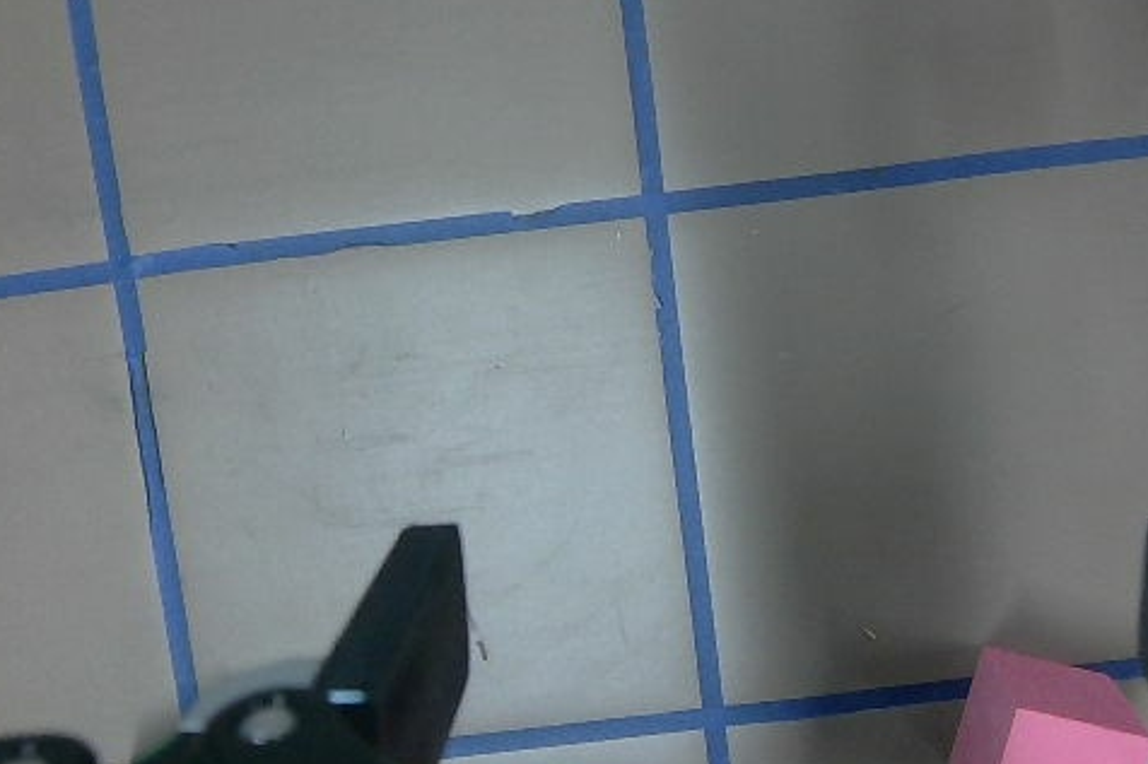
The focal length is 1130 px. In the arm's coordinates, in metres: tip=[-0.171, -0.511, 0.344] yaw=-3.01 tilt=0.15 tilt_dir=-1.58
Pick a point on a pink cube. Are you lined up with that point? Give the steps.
Pink cube: at (1052, 745)
Going straight down, the gripper lands at: (751, 310)
Offset right in the picture ≈ 0.119 m
Offset up in the picture ≈ -0.171 m
Picture right, in the arm's axes = (cos(yaw), sin(yaw)) = (cos(-3.01), sin(-3.01)) = (-0.991, -0.131)
Picture up, in the arm's axes = (-sin(yaw), cos(yaw)) = (0.131, -0.991)
Move = offset right * picture right + offset up * picture up = 0.119 * (-0.991, -0.131) + (-0.171) * (0.131, -0.991) = (-0.140, 0.154) m
Goal = tip + move = (-0.171, -0.511) + (-0.140, 0.154) = (-0.311, -0.357) m
Length of the move = sqrt((-0.140)^2 + 0.154^2) = 0.208 m
Lined up (within 0.02 m)? 0.208 >= 0.02, so no
